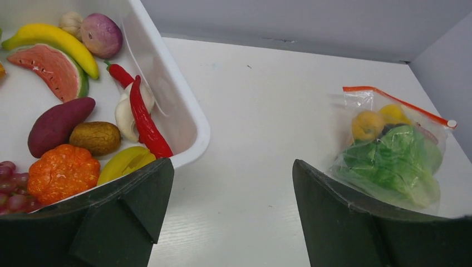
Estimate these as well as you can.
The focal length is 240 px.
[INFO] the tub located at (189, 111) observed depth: 11.7 in
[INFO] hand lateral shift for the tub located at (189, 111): left by 2.3 in
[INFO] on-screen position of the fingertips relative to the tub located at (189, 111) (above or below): below
